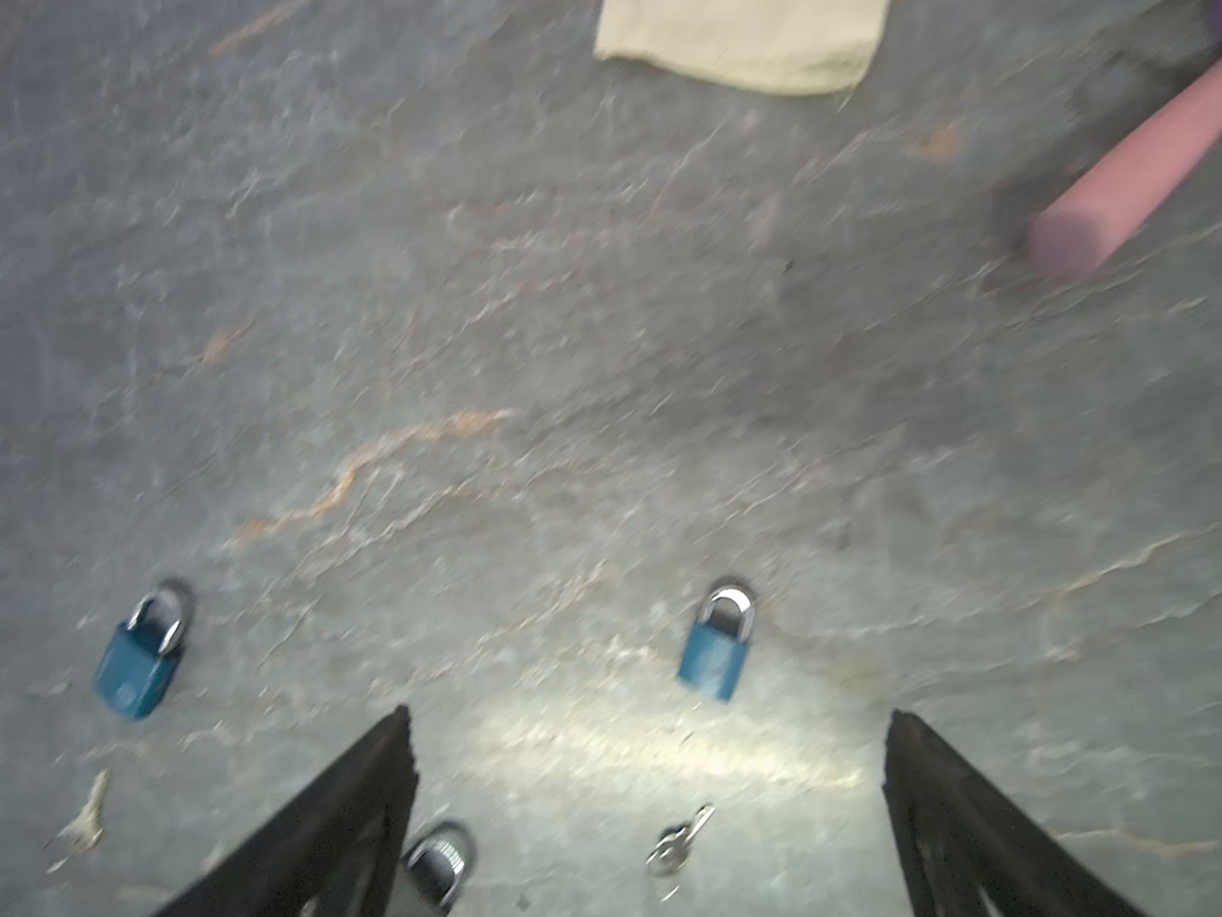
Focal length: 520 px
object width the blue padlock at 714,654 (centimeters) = 2.4
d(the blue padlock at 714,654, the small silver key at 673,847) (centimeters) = 8.4
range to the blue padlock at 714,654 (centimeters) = 21.7
